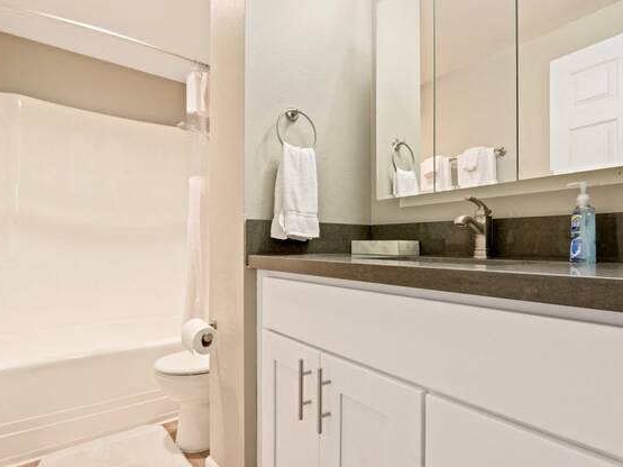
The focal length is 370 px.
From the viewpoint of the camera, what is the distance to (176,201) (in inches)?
126

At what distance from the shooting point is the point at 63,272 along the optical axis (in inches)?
106

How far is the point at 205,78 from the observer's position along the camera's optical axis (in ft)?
7.13

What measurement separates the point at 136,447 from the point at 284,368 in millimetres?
1172

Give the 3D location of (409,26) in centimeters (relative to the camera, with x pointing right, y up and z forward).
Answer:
(40, 84, 150)

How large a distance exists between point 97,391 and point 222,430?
864 millimetres

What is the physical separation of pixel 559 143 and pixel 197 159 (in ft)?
6.46

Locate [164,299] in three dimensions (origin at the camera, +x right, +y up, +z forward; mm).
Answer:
(-1183, -531, 3106)

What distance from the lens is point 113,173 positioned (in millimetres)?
2906

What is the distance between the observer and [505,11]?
1.18m

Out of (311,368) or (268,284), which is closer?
(311,368)

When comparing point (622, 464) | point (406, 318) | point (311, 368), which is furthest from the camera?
point (311, 368)

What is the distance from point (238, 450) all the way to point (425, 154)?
130 centimetres

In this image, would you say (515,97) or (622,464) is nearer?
(622,464)

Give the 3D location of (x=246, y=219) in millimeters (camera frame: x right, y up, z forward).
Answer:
(-232, 51, 1367)

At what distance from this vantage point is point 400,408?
0.76 m

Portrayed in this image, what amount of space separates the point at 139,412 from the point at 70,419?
0.31m

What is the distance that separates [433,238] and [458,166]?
0.28m

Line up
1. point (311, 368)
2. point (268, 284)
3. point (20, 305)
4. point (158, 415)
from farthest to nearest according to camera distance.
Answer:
point (20, 305), point (158, 415), point (268, 284), point (311, 368)

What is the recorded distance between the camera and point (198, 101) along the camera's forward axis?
2.22 m

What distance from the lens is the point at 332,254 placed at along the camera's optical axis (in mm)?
1512

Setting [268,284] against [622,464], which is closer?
[622,464]

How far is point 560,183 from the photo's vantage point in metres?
1.04
